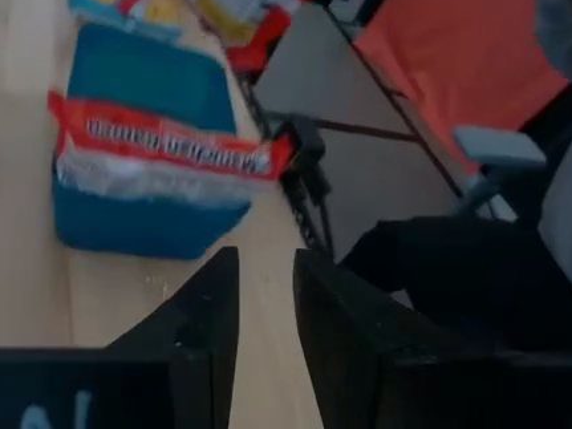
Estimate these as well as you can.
What is the remaining forward travel for the fingers to reach the red packet @ (162, 150)?
A. 14 cm
B. 30 cm
Answer: A. 14 cm
Which way to the red packet @ (162, 150) from the tool tip, left or right?
A. right
B. left
Answer: B. left
